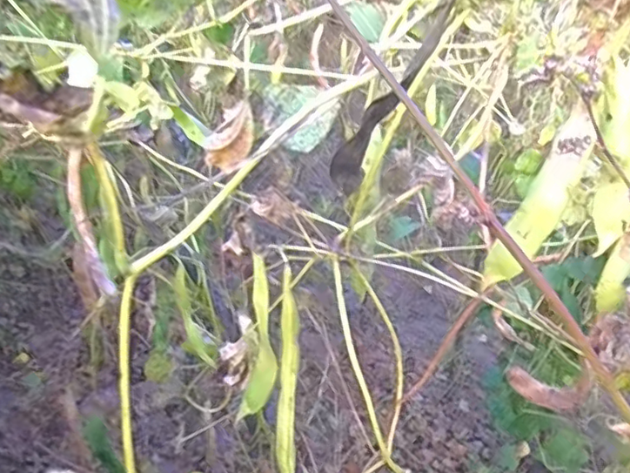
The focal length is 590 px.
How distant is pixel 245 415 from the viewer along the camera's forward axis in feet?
1.351

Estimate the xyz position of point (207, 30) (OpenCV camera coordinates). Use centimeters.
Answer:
(-7.5, -14.6, 42.9)

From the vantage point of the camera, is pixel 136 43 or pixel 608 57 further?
pixel 136 43

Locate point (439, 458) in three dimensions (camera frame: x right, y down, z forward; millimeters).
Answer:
(438, 774, 2021)

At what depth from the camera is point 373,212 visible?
38.0 cm

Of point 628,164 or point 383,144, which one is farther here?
point 383,144

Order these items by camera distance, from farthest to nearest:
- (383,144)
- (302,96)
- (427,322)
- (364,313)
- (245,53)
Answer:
(427,322) > (364,313) > (302,96) > (245,53) > (383,144)

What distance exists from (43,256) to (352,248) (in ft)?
8.082

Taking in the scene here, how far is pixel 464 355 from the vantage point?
226.4 cm

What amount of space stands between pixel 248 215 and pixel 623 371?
0.302 metres

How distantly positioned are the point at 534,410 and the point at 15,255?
85.48 inches

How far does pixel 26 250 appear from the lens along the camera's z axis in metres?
2.577

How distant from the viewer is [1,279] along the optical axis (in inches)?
103.66

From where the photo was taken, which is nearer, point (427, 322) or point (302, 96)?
point (302, 96)

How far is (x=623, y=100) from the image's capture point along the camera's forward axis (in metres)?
0.298

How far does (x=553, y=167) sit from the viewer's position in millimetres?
311

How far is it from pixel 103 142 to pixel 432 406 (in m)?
1.896

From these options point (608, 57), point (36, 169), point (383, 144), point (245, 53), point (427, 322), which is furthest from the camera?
point (427, 322)

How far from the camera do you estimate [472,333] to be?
7.448ft

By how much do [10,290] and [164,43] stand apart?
2.508 m

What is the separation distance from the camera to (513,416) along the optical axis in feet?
4.889

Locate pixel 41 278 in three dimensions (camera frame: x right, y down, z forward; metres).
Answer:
(-1.155, 0.178, 2.637)

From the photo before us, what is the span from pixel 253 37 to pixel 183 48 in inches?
1.99
